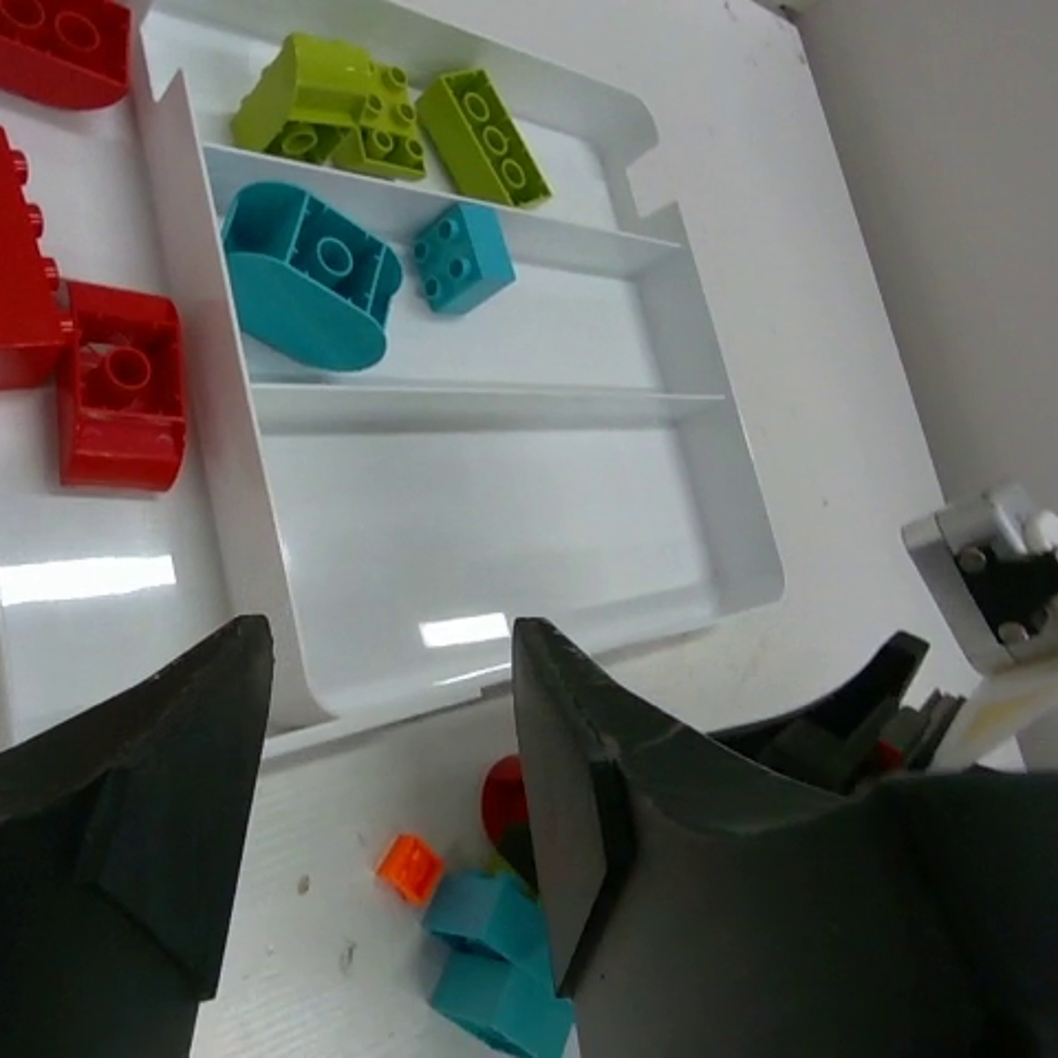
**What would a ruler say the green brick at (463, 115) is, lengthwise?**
about 2.4 inches

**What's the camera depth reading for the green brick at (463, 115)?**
about 14.1 inches

